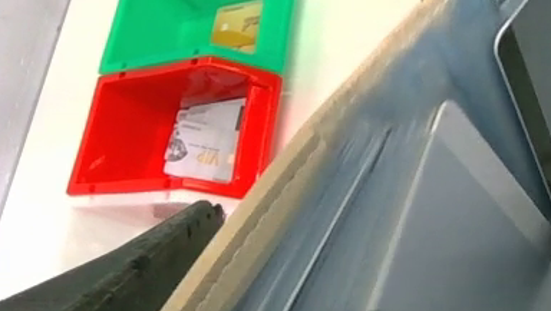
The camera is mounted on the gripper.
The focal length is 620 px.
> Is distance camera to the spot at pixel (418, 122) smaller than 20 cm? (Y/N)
Y.
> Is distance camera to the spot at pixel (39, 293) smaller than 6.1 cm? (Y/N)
N.
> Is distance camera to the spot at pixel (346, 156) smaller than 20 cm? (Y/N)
Y.
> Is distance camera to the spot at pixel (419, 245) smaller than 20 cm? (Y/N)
Y.
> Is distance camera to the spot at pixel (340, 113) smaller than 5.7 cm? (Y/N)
N.
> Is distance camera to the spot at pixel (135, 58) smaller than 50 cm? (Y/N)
N.
